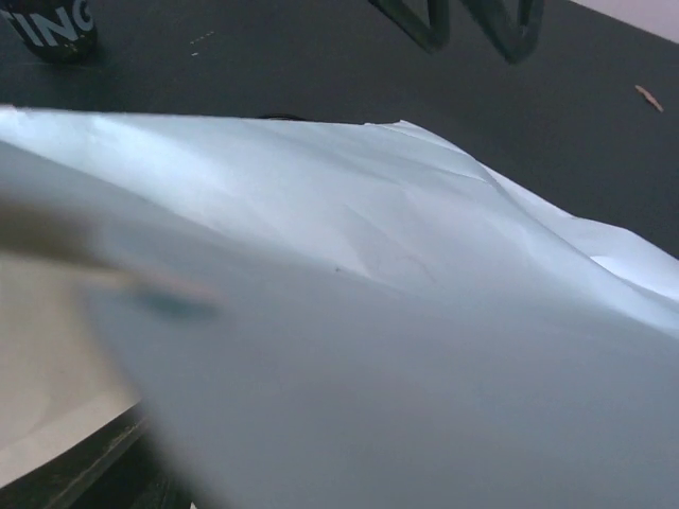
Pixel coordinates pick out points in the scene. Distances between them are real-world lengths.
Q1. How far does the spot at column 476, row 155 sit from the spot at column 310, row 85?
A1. 0.175 m

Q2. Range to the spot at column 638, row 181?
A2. 0.368 m

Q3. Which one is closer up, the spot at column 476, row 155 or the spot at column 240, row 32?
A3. the spot at column 476, row 155

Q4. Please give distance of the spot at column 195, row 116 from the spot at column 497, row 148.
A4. 0.278 m

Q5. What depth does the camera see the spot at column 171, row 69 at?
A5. 0.412 m

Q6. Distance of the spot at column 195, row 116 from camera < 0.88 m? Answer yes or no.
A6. yes

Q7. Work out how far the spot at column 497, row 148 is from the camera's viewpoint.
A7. 0.379 m

